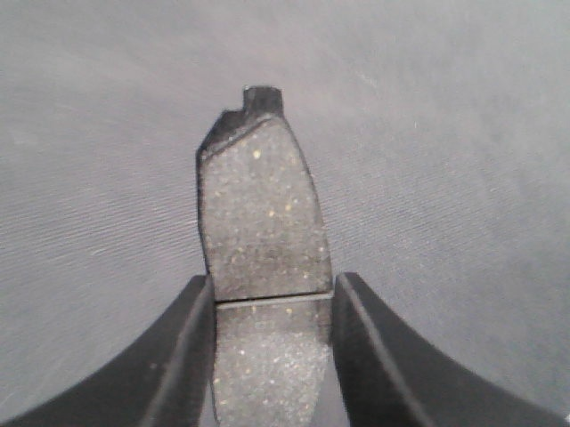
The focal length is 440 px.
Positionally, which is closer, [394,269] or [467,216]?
[394,269]

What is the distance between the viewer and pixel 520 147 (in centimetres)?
37.6

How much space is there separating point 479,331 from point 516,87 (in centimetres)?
22.1

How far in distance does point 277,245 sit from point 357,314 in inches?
1.22

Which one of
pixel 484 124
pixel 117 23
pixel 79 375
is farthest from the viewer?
pixel 484 124

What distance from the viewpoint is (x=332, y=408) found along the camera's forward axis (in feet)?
0.87

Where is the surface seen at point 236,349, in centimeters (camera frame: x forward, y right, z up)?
(11.9, -1.0, -4.2)

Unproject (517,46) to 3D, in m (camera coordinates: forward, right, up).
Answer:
(0.413, 0.228, 0.138)

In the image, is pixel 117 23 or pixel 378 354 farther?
pixel 117 23

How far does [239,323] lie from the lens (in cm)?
11.8

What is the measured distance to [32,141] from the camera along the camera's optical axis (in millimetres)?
253

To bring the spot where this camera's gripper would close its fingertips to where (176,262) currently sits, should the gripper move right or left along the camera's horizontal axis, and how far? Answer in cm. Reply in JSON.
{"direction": "left", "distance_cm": 5.6}

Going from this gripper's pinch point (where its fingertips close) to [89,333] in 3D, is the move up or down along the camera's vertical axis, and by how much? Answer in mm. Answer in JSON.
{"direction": "down", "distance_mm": 43}

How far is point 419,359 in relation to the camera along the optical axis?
76 millimetres

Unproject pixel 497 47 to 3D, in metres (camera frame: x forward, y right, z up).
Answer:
(0.404, 0.204, 0.134)

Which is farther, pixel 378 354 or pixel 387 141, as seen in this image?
pixel 387 141

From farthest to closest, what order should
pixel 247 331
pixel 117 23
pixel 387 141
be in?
1. pixel 387 141
2. pixel 117 23
3. pixel 247 331

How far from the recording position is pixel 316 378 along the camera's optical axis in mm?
124

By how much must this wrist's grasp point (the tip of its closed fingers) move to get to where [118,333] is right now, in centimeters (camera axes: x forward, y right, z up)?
(11.8, -8.3, -4.4)

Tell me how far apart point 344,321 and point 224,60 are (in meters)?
0.24

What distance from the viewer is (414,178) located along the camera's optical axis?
0.33 metres

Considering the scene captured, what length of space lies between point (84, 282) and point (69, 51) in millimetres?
144

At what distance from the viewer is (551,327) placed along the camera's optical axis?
1.100 feet

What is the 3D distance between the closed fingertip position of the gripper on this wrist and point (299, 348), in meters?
0.01

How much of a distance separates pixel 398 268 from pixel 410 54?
180 millimetres

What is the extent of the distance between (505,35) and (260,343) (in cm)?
41.2

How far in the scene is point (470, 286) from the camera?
321mm
